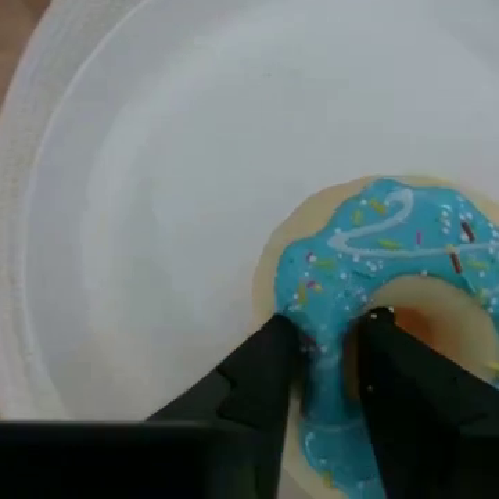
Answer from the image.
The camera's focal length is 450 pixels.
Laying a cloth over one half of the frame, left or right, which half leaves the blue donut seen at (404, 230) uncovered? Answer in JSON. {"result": "left"}
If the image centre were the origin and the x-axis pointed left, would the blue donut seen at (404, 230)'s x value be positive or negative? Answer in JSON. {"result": "negative"}
